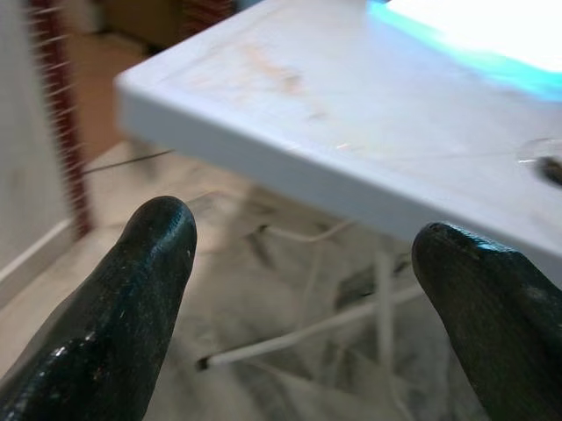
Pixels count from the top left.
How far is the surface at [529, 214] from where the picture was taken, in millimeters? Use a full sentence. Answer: The surface at [529, 214] is at a depth of 280 mm.
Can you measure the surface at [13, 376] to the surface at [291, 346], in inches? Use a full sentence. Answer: The surface at [291, 346] lies at a distance from the surface at [13, 376] of about 36.0 in.
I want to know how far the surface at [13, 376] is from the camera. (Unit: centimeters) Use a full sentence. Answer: The surface at [13, 376] appears at a camera distance of 5.2 cm.
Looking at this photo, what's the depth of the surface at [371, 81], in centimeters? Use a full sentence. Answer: In this image, the depth of the surface at [371, 81] is roughly 40.0 cm.
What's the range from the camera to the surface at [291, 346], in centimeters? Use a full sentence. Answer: Measured from the camera, the surface at [291, 346] is 90.7 cm away.
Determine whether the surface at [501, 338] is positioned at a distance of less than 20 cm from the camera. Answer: yes
